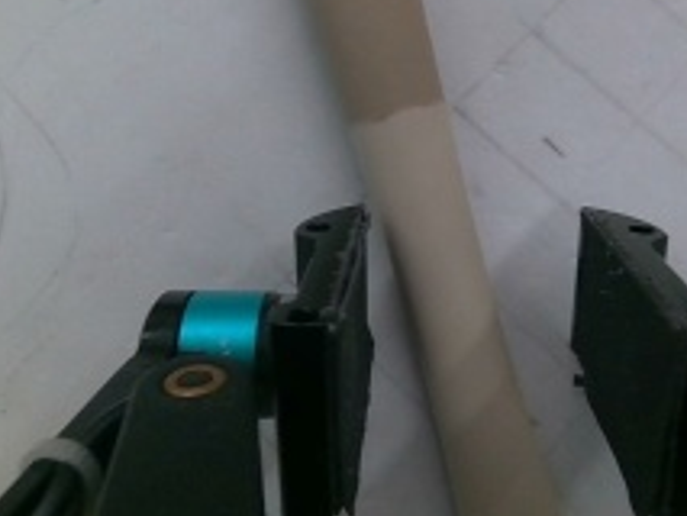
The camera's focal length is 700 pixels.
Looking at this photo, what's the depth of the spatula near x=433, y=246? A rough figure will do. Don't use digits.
Eleven centimetres.
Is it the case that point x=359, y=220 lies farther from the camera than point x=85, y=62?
No.
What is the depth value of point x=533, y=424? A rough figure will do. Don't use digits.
Eleven centimetres.
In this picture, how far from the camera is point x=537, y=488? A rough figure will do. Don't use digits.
Ten centimetres.
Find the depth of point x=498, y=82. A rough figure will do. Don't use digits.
Twelve centimetres.
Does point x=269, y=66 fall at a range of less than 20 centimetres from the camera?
Yes.
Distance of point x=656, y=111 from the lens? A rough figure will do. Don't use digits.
Eleven centimetres.
